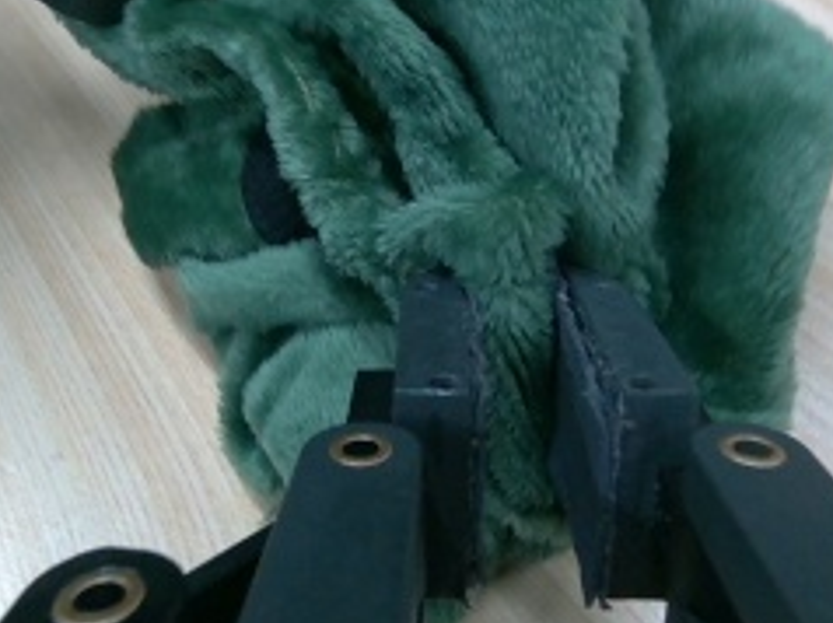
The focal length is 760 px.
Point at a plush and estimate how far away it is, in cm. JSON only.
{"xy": [488, 92], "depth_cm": 10.3}
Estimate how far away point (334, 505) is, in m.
0.060
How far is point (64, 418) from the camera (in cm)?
17.0
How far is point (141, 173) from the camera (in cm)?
15.6
